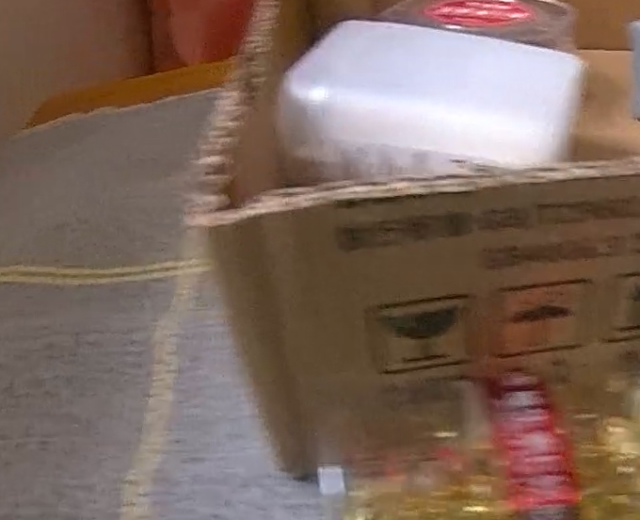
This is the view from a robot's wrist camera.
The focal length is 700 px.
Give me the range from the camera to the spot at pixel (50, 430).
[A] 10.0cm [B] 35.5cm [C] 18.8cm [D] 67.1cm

[C]

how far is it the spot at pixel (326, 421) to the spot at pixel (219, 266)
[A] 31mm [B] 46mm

[B]

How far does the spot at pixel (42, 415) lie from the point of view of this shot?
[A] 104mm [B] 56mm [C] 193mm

[C]

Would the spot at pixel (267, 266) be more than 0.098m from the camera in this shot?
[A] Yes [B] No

[A]

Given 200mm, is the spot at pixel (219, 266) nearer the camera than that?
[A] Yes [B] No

[A]

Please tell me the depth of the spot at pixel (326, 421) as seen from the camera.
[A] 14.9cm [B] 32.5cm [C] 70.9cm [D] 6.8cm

[A]

